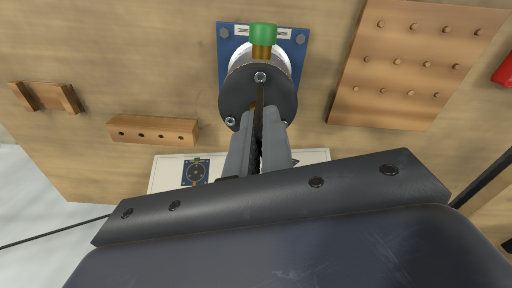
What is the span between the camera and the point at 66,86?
1.234 feet

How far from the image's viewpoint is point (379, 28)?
0.968 ft

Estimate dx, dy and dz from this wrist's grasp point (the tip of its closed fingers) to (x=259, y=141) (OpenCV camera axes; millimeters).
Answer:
(-3, 18, -31)

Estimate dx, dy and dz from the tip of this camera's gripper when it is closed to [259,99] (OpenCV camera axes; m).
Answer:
(-0.002, -0.016, 0.004)

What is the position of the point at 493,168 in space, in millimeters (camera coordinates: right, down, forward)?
(724, 75, 590)

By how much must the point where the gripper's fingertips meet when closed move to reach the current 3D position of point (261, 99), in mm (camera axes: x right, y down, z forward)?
(0, -17, 5)

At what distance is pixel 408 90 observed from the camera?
13.83 inches

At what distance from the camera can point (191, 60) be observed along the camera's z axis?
34.6 centimetres

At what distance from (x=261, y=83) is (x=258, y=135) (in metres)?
0.086

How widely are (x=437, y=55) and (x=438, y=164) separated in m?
0.294

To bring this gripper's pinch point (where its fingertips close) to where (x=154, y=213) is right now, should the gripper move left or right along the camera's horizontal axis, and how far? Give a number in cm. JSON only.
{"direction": "left", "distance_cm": 4.2}

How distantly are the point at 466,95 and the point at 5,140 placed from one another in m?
2.742

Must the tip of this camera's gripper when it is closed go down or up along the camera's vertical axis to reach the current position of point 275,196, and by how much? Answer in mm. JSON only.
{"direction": "down", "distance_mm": 36}

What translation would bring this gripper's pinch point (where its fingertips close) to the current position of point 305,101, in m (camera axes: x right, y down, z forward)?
(0.094, -0.065, 0.231)

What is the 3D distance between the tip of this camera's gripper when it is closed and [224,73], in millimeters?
231

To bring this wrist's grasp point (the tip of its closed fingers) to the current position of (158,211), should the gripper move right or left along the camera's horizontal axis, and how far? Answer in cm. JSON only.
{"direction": "left", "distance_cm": 4.0}

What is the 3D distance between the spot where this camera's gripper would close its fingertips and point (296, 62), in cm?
22.7

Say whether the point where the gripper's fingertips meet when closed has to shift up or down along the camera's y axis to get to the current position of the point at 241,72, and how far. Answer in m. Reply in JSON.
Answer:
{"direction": "up", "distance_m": 0.060}

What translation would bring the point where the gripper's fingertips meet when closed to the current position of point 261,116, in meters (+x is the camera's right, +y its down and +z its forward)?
(-0.001, 0.001, -0.018)

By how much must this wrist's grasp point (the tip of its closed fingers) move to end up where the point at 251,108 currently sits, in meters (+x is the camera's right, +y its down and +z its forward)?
(-0.010, -0.021, 0.070)
